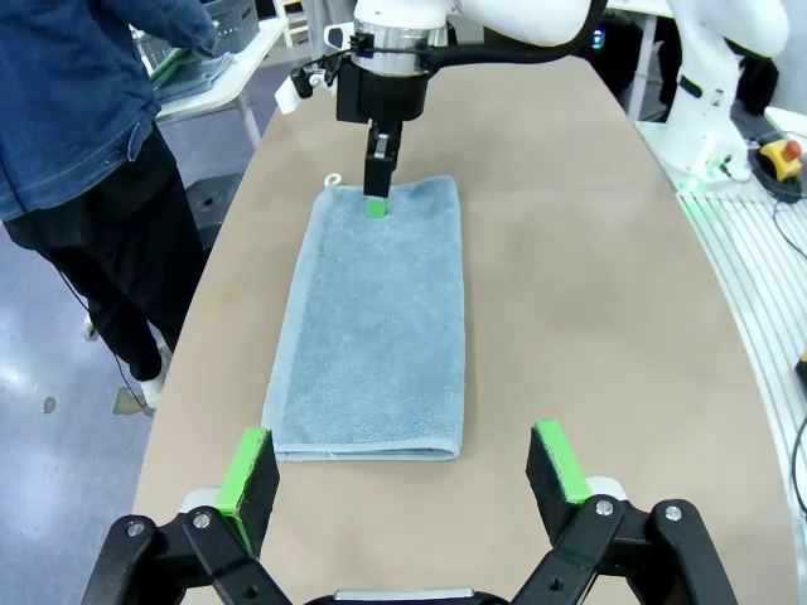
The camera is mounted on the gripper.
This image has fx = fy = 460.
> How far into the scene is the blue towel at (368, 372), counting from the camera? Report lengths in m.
0.409m or so.
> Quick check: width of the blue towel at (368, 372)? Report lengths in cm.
Just about 17.9cm.
